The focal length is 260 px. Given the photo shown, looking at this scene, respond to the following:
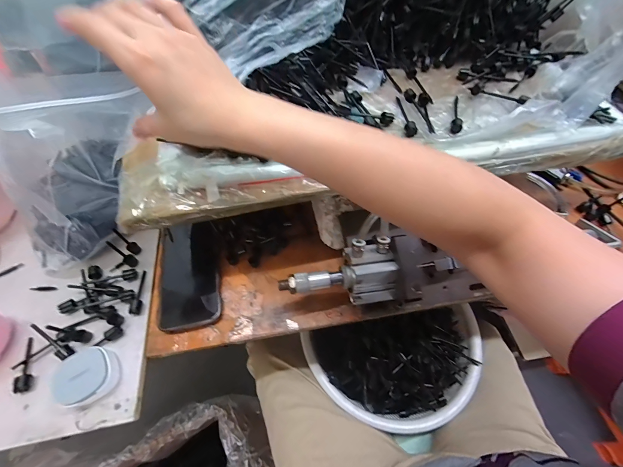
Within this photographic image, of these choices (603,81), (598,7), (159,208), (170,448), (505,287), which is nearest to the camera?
(505,287)

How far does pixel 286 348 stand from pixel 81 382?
308 mm

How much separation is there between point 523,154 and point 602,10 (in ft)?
0.698

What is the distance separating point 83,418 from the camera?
0.291 m

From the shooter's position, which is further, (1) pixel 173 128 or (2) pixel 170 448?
(2) pixel 170 448

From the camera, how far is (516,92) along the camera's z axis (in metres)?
0.410

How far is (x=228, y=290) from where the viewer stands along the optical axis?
0.369 metres

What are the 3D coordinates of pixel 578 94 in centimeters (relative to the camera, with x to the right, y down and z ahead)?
(34.3, -17.9, 33.6)

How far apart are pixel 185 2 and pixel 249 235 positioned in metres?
0.277

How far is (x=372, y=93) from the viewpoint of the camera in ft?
1.288

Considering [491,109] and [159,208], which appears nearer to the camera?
[159,208]

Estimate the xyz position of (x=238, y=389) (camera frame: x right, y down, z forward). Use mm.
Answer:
(-235, 503, 843)

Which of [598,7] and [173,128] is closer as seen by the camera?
[173,128]

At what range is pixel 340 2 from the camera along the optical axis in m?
0.334

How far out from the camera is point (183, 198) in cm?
27.3

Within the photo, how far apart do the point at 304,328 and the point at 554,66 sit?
583mm

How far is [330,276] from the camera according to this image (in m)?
0.312

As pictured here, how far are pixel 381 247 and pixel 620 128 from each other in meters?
0.382

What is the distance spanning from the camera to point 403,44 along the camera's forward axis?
16.63 inches

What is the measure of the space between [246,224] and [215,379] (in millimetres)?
644

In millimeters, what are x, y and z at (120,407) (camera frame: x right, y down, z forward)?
(-215, 196, 296)

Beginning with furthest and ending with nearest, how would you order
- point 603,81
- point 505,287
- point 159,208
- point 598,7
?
point 598,7 → point 603,81 → point 159,208 → point 505,287

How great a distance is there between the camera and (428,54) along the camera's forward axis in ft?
1.416
